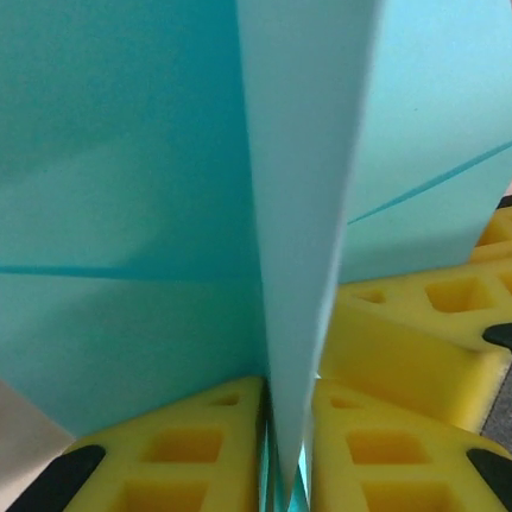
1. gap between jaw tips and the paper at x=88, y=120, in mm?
64
